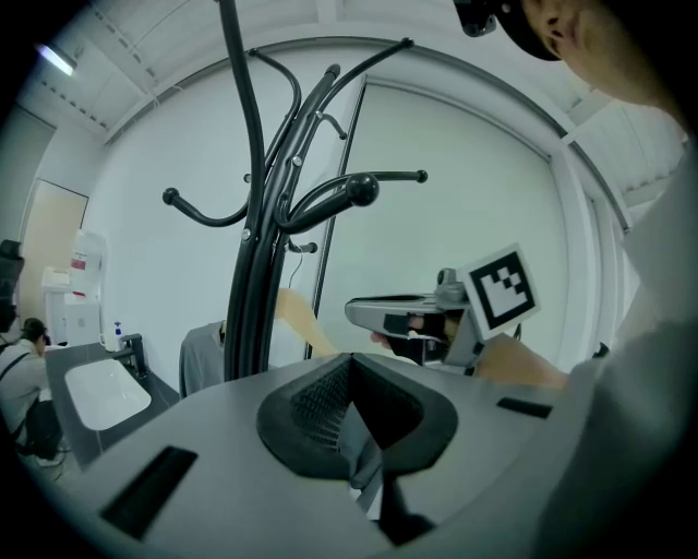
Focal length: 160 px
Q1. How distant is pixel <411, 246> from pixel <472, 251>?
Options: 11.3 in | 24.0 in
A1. 11.3 in

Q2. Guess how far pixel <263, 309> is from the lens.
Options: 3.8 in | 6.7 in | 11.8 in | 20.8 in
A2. 6.7 in

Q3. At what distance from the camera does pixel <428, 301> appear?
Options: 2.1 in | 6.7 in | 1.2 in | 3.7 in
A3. 6.7 in

